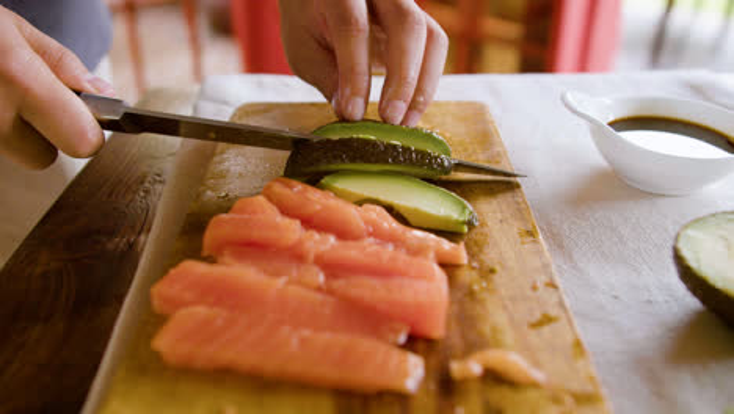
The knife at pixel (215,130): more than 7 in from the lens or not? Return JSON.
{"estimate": true}
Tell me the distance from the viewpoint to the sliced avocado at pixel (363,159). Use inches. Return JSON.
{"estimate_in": 17.2}
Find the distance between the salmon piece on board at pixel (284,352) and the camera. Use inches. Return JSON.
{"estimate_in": 13.1}
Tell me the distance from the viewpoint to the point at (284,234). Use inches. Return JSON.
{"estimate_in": 14.9}
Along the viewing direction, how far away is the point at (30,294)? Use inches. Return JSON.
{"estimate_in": 16.3}
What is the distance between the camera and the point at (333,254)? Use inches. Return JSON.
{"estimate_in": 14.7}
